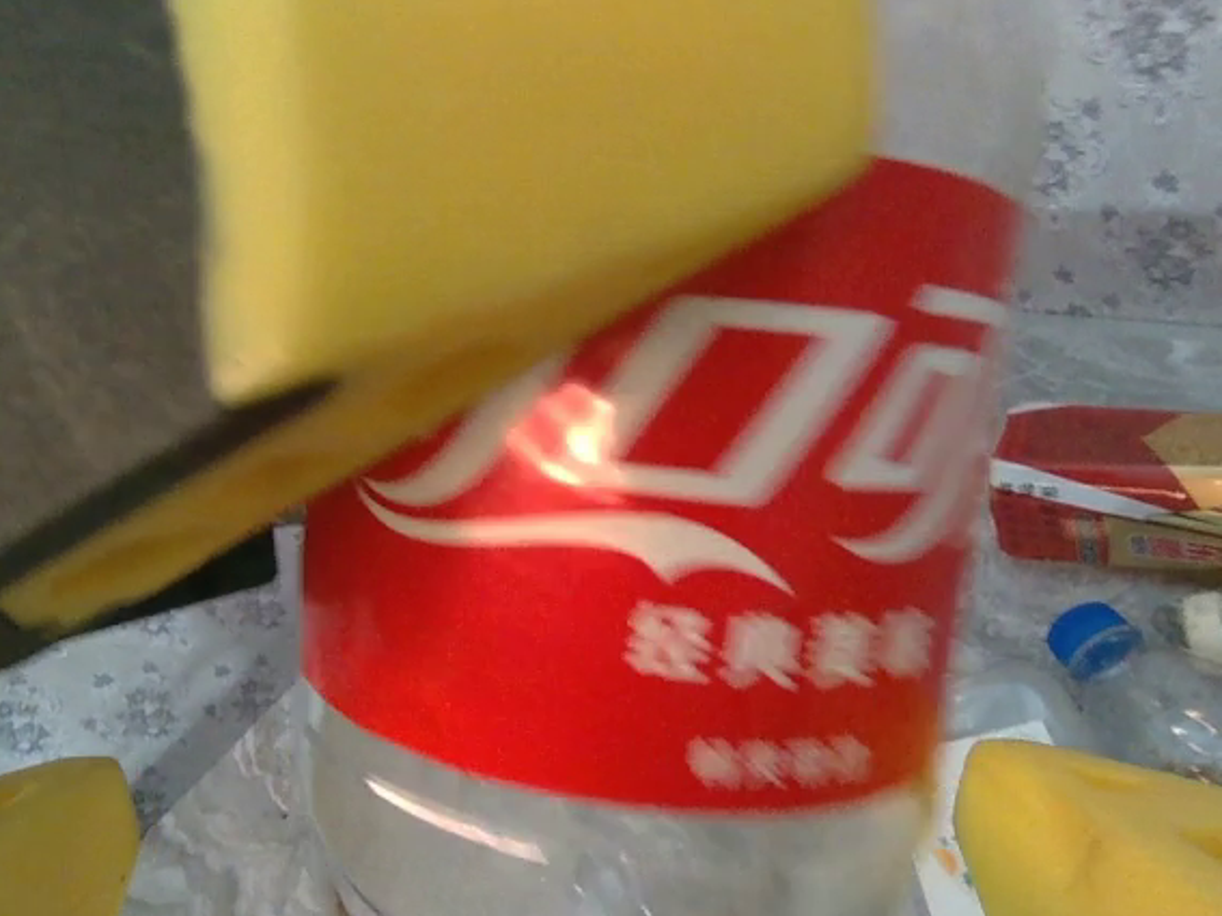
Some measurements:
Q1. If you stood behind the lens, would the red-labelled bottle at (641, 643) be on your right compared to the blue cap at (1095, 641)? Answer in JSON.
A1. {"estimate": "no"}

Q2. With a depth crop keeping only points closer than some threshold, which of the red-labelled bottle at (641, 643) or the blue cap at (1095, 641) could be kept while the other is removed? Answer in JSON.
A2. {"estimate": "the red-labelled bottle"}

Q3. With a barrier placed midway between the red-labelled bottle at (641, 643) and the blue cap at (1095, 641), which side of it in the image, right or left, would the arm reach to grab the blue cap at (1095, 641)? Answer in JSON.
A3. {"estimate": "right"}

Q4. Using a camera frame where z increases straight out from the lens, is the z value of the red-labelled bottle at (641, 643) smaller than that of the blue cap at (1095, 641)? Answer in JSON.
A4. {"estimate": "yes"}

